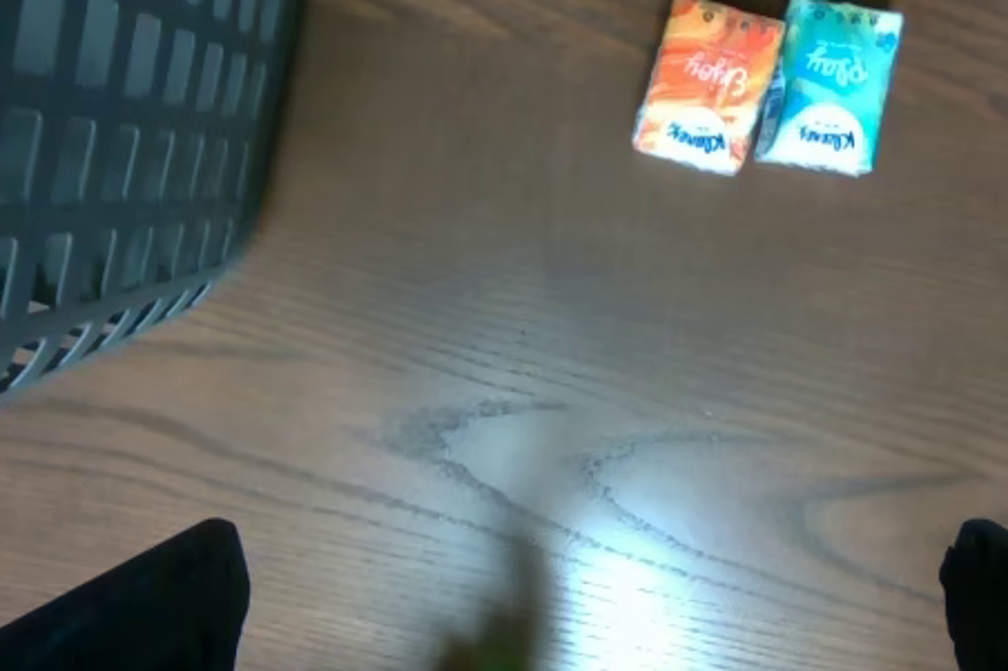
Query: Is the orange packet seen at (719, 52) neither left of the centre nor in the exact middle of the photo?
1. yes
2. no
Result: 1
Query: Would the orange packet seen at (719, 52) have to move rightward in the picture to reach its centre?
1. yes
2. no
Result: 2
